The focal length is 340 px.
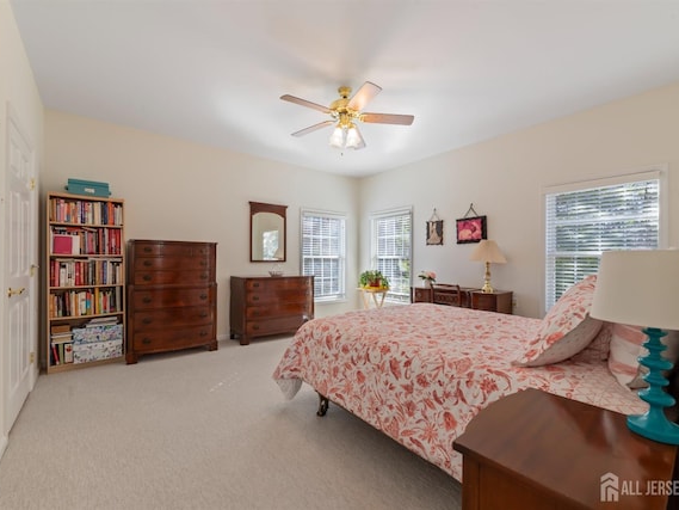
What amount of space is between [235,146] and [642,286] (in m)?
4.65

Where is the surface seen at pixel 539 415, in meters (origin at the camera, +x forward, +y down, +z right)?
(1.08, 0.52, 0.65)

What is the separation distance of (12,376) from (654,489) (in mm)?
3439

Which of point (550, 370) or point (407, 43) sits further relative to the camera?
point (407, 43)

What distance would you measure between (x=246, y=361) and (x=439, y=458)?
109 inches

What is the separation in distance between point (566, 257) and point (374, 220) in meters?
3.11

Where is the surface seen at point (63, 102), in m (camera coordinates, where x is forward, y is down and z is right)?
(3.45, -1.54, -2.78)

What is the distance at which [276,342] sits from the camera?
471 centimetres

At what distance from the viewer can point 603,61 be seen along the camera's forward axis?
2.57 m

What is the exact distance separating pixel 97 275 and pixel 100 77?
1.96 metres

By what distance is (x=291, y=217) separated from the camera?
5459mm

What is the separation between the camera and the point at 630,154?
312cm

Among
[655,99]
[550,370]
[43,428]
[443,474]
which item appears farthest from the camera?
[655,99]

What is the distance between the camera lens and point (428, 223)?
504 centimetres

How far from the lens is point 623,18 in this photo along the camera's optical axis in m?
2.11

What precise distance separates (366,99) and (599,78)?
78.2 inches

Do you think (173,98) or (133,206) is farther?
(133,206)

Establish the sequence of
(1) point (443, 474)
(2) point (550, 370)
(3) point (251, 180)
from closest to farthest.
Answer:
(2) point (550, 370), (1) point (443, 474), (3) point (251, 180)

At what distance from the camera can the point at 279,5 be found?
6.84 feet

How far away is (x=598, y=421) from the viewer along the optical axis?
1055 mm

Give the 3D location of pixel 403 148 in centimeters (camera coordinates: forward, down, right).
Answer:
(463, -146, 89)

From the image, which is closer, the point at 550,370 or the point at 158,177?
the point at 550,370

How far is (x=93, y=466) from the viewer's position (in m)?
1.92
